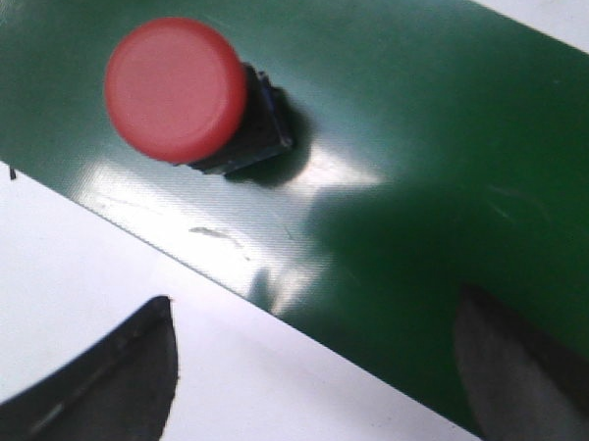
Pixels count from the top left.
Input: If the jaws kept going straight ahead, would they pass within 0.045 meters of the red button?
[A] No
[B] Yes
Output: [A] No
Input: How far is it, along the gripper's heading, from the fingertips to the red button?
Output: 0.029 meters.
